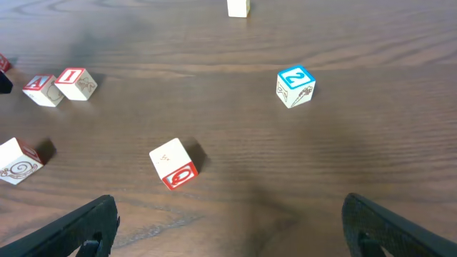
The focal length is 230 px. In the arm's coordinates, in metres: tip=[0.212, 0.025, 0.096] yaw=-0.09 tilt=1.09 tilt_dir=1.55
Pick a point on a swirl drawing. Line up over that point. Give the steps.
Swirl drawing: pixel (23, 168)
Spot straight below the gripper: (244, 255)
Gap right in the picture ≈ -0.220 m
Gap up in the picture ≈ 0.078 m
Picture right, in the arm's axes = (cos(yaw), sin(yaw)) = (cos(-0.09), sin(-0.09)) = (0.996, -0.090)
Picture up, in the arm's axes = (-sin(yaw), cos(yaw)) = (0.090, 0.996)
Move = gap right * picture right + gap up * picture up = -0.220 * (0.996, -0.090) + 0.078 * (0.090, 0.996) = (-0.212, 0.097) m
New position = tip + move = (0.212, 0.025) + (-0.212, 0.097) = (0.000, 0.122) m
Length of the move = sqrt((-0.212)^2 + 0.097^2) = 0.233 m
Lined up before moving (within 0.02 m)? 0.233 >= 0.02, so no
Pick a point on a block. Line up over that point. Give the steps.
Block: pixel (295, 84)
Spot straight below the gripper: (244, 255)
Gap right in the picture ≈ 0.062 m
Gap up in the picture ≈ 0.149 m
Picture right, in the arm's axes = (cos(yaw), sin(yaw)) = (cos(-0.09), sin(-0.09)) = (0.996, -0.090)
Picture up, in the arm's axes = (-sin(yaw), cos(yaw)) = (0.090, 0.996)
Move = gap right * picture right + gap up * picture up = 0.062 * (0.996, -0.090) + 0.149 * (0.090, 0.996) = (0.075, 0.143) m
New position = tip + move = (0.212, 0.025) + (0.075, 0.143) = (0.287, 0.168) m
Length of the move = sqrt(0.075^2 + 0.143^2) = 0.161 m
Lined up before moving (within 0.02 m)? 0.161 >= 0.02, so no
